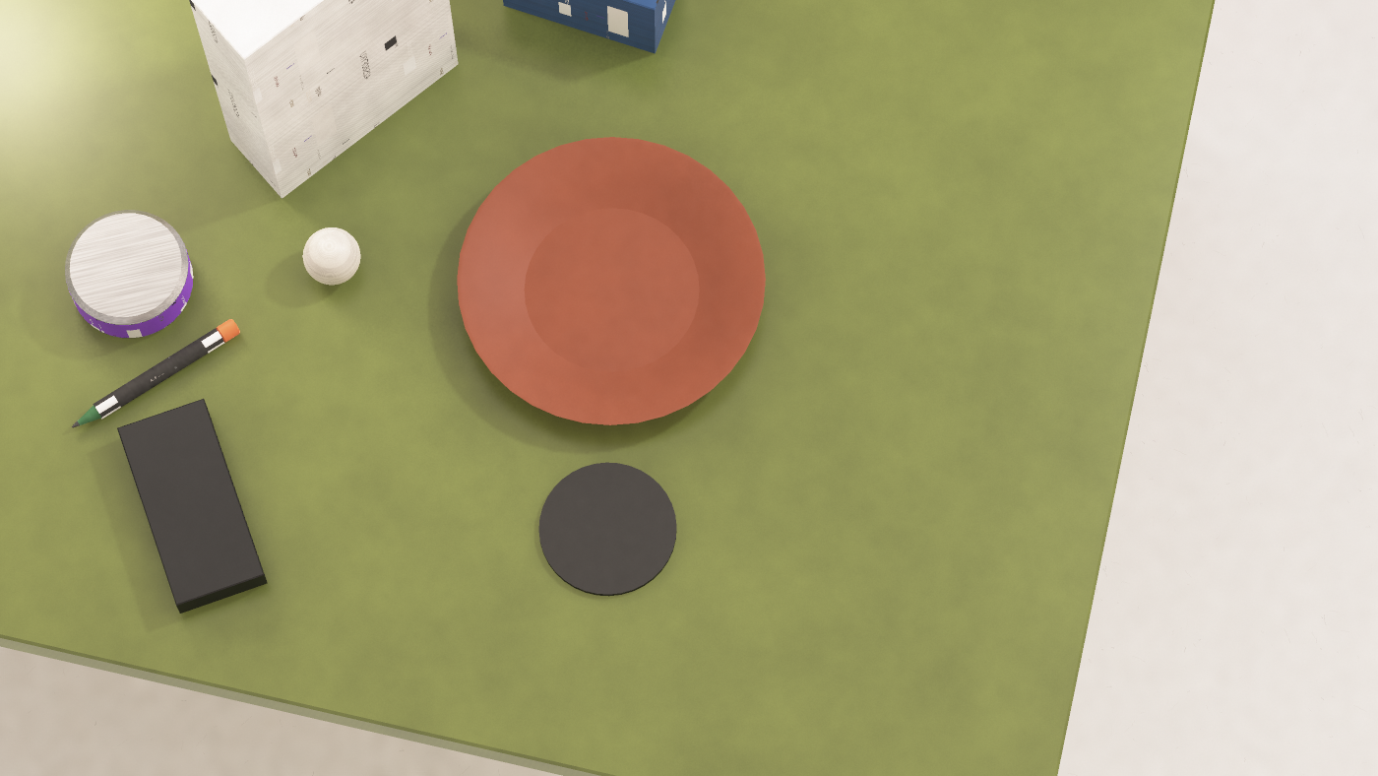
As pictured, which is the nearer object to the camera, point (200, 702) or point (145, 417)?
point (145, 417)

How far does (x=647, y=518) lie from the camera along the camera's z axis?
2.444 m

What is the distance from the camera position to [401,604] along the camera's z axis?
242.7 centimetres

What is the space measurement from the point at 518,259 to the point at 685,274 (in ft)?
0.384

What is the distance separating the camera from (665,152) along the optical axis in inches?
98.90

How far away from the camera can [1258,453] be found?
3333 millimetres

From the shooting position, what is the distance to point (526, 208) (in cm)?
250.9

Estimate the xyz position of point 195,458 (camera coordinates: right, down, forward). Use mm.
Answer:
(-335, 48, 2439)

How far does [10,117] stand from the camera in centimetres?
254.5

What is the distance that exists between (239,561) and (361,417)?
0.136 meters

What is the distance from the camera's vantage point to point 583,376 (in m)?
2.474

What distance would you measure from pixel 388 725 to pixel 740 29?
0.563 m

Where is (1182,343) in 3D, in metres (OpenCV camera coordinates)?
(0.463, -0.042, 3.369)

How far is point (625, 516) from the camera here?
2.444 metres

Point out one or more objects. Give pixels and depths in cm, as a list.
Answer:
- marker (160, 372): 246.9 cm
- ball (332, 256): 247.0 cm

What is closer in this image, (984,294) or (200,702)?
(984,294)

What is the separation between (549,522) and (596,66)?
0.342 meters
